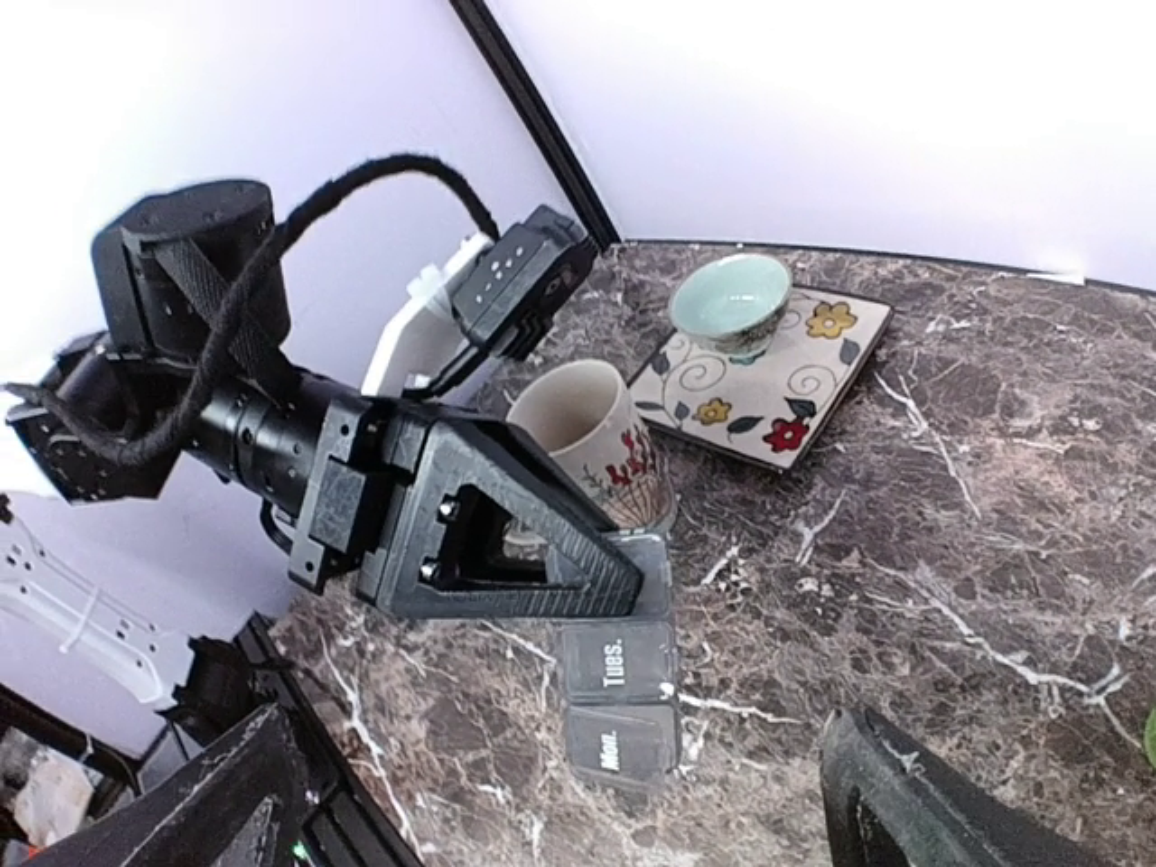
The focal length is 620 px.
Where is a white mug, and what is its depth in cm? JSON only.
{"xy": [596, 443], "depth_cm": 40.2}
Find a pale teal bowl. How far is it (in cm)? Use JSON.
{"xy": [732, 295], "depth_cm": 57.5}
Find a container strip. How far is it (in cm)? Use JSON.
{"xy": [620, 696], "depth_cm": 19.1}
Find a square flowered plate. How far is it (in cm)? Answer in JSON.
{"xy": [822, 353], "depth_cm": 52.0}
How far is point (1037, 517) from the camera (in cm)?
33.3
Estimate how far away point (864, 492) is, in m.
0.42
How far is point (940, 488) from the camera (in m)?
0.39
